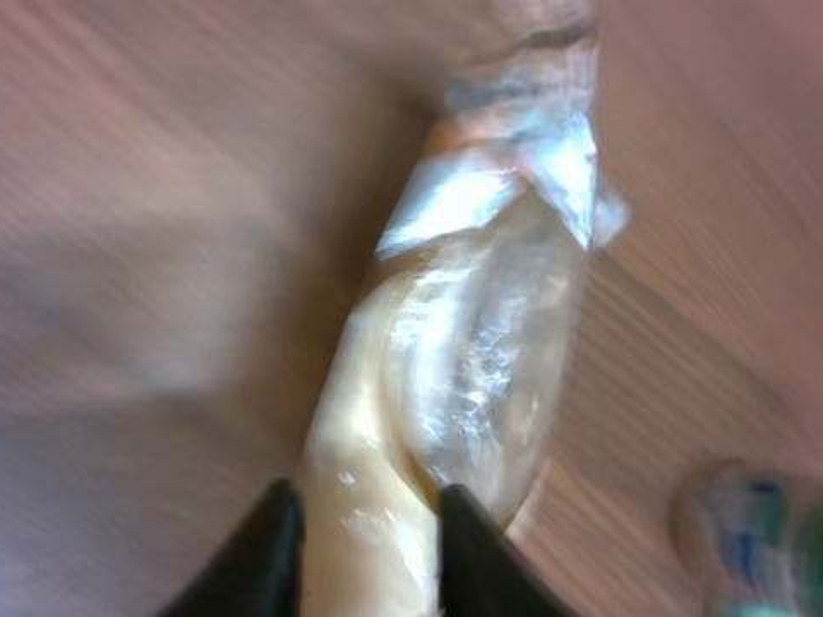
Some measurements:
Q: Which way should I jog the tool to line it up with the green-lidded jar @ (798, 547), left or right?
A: right
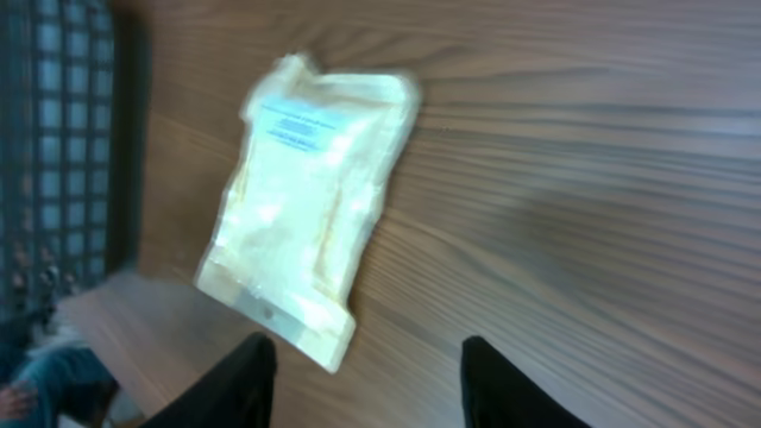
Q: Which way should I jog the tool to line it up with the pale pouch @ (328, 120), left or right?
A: left
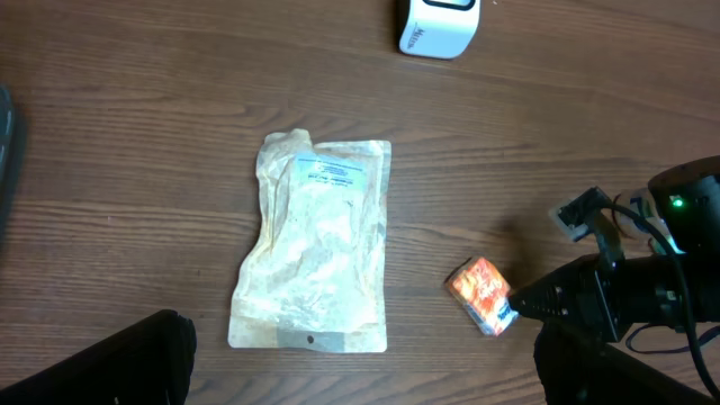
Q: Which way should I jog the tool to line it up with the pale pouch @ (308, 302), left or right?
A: left
